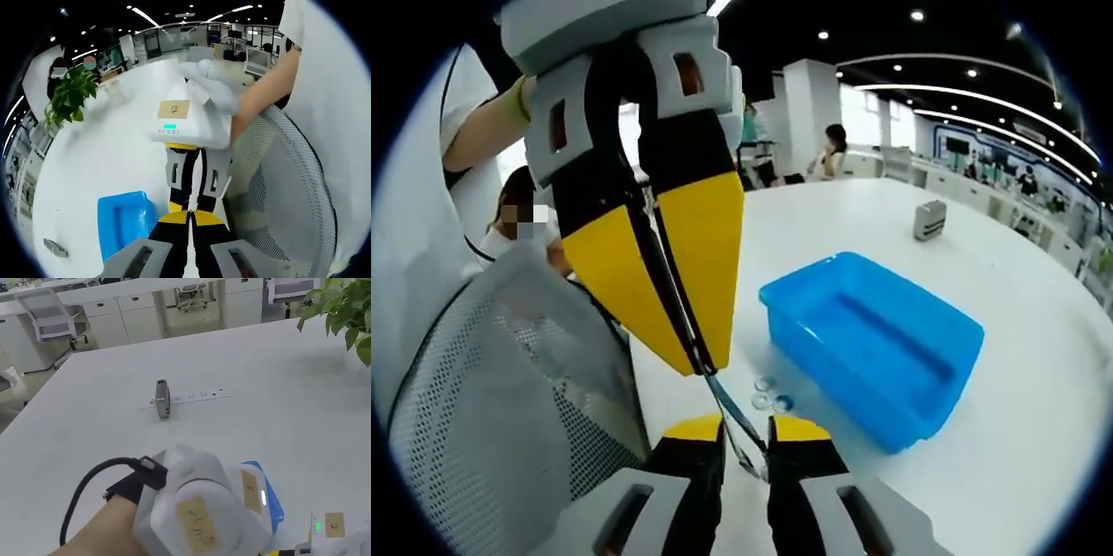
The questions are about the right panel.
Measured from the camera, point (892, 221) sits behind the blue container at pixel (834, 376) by 300 millimetres.
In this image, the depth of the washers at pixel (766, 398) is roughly 175 millimetres.
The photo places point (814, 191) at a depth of 681 millimetres.
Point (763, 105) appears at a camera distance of 3486 millimetres.
